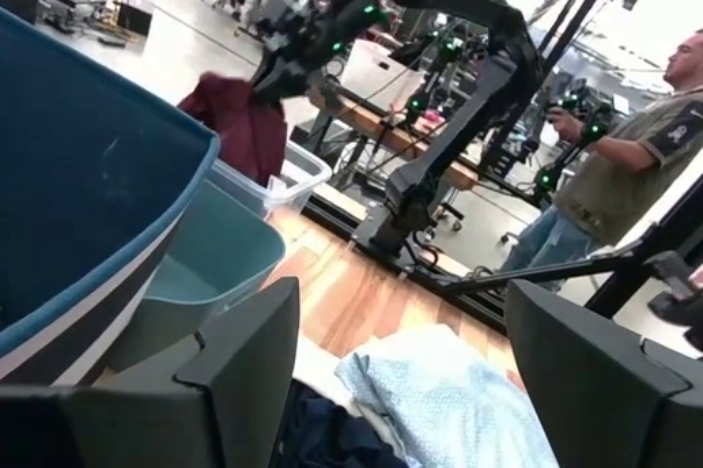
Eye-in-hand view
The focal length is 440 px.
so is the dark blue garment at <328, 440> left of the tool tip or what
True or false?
true
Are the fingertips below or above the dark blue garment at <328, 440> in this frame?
above
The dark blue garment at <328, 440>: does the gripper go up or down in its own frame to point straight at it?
down
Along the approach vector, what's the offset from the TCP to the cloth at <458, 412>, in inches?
11.8in
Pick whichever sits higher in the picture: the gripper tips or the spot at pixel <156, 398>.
the gripper tips
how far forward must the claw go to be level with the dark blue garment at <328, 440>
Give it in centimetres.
22.6cm
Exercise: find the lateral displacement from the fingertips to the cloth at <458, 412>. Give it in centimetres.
10.0cm to the right
